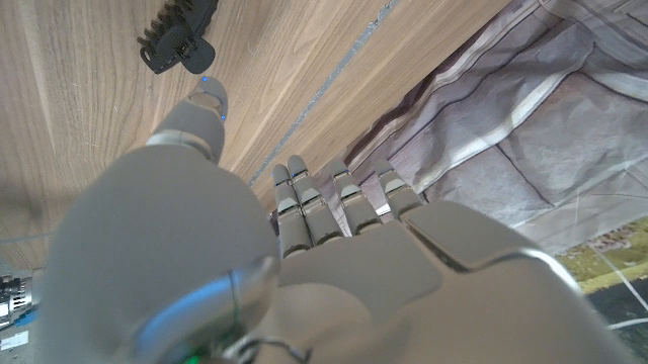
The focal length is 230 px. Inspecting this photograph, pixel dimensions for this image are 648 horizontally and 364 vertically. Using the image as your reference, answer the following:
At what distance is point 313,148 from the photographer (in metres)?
0.635

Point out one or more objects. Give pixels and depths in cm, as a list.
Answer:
- clip [176, 34]: 20.5 cm

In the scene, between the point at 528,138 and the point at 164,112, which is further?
the point at 528,138

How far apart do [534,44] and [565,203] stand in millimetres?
272

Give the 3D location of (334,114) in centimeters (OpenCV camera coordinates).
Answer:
(3.6, -15.5, 52.8)

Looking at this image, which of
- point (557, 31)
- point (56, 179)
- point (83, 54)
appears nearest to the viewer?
point (83, 54)

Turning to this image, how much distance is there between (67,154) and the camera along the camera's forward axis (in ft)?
1.083

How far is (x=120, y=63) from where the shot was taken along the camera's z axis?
25.4 cm

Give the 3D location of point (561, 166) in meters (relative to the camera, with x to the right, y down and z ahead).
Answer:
(0.431, -0.034, 0.403)

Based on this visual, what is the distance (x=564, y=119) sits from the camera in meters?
0.397

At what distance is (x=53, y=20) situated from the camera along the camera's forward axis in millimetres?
203

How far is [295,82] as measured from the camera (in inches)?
15.31

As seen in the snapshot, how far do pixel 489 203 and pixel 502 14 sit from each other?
0.341m

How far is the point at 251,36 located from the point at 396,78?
33.8 cm

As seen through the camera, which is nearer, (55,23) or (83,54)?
(55,23)

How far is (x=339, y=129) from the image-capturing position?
1.989 ft

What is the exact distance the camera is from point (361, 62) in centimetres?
41.1

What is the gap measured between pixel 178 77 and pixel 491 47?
0.586 meters
